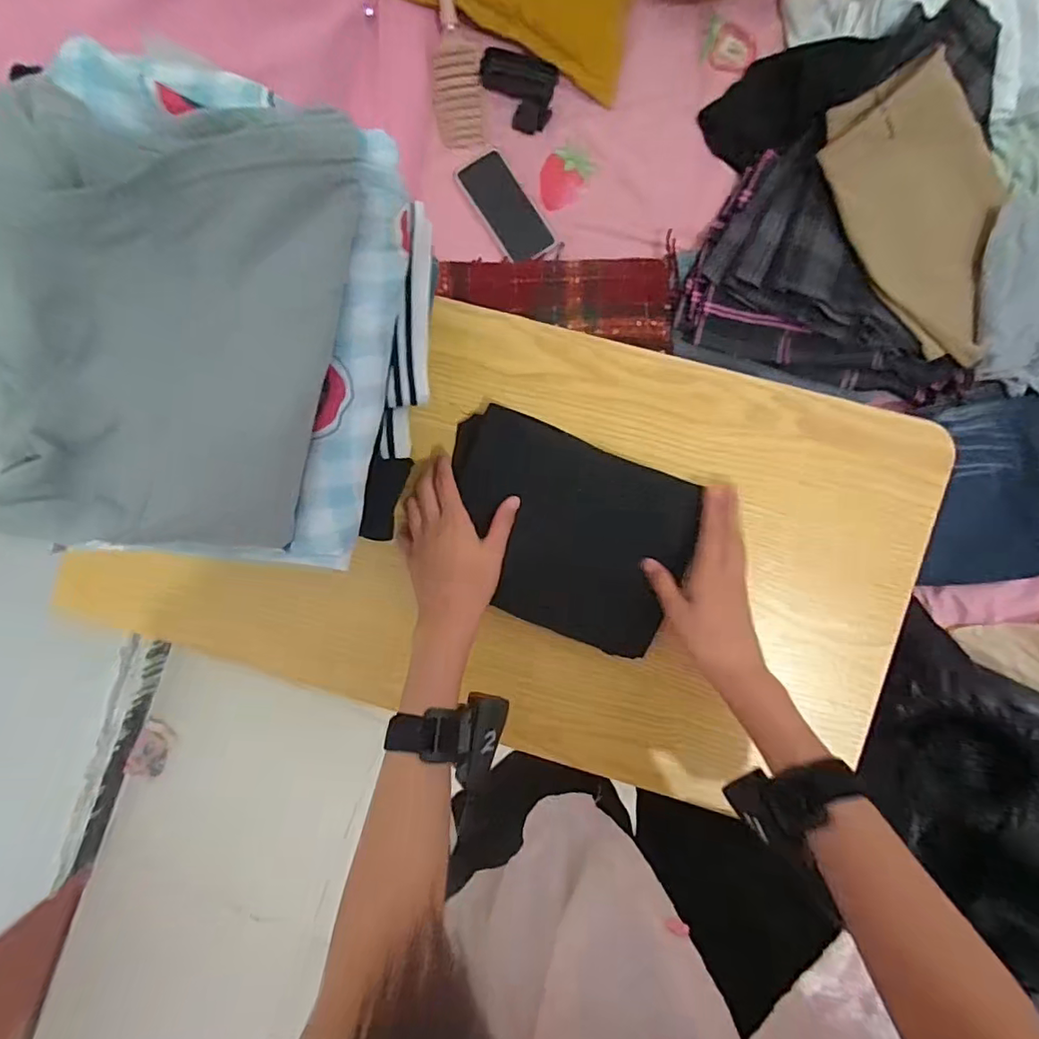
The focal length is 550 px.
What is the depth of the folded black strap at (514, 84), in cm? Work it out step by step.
Opposite edges: (524, 51), (524, 134)
True size across the line of sight ≈ 11.8 cm
Size in pixels = 134 − 51 = 83 px
Distance = focal length × true size / size in pixels = 550 × 11.8 / 83 = 78.2 cm
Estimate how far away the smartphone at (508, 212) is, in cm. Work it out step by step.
Opposite edges: (474, 160), (540, 259)
True size across the line of sight ≈ 17.5 cm
Size in pixels = √((540 − 474)² + (259 − 160)²) = 119 px
Distance = focal length × true size / size in pixels = 550 × 17.5 / 119 = 80.9 cm
